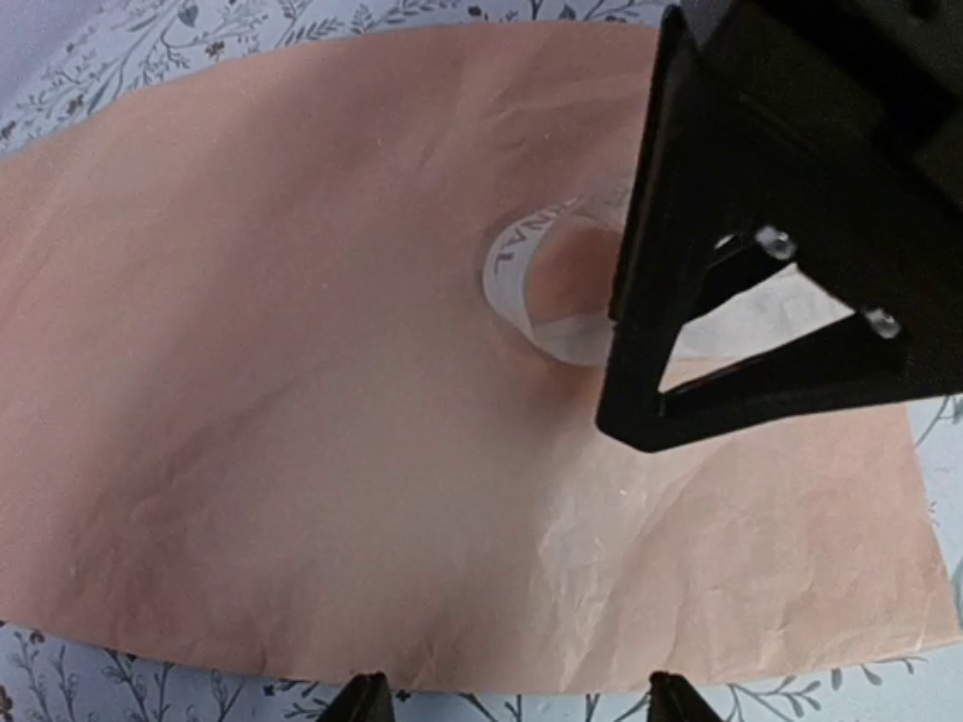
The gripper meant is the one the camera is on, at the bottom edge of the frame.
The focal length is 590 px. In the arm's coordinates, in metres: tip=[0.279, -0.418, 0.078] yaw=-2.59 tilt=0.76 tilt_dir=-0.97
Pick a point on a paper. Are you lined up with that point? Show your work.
Paper: pixel (271, 448)
Going straight down, the gripper lands at: (531, 658)
Gap right in the picture ≈ -0.085 m
Gap up in the picture ≈ 0.064 m
Picture right, in the arm's axes = (cos(yaw), sin(yaw)) = (cos(-2.59), sin(-2.59)) = (-0.852, -0.524)
Picture up, in the arm's axes = (-sin(yaw), cos(yaw)) = (0.524, -0.852)
Move = gap right × picture right + gap up × picture up = -0.085 × (-0.852, -0.524) + 0.064 × (0.524, -0.852) = (0.106, -0.010) m
Target = tip + move = (0.279, -0.418) + (0.106, -0.010) = (0.385, -0.428) m
Length of the move = √(0.106² + (-0.010)²) = 0.106 m
Lined up (within 0.02 m)? 0.106 ≥ 0.02, so no
